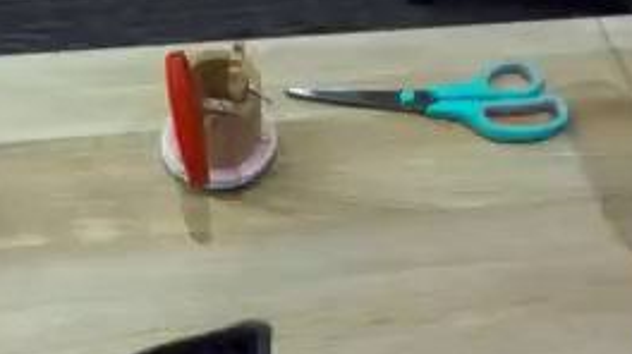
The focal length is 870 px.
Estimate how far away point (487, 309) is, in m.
0.56
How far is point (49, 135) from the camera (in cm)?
62.6
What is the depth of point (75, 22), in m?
1.92
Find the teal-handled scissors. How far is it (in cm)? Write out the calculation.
Pixel: (479, 104)
Endpoints: (333, 102), (566, 102)
Span in the image = 566 - 333 = 233 px
Actual span ~ 17.2 cm
Distance = focal length * actual span / span in the image = 870 * 17.2 / 233 = 64.2 cm
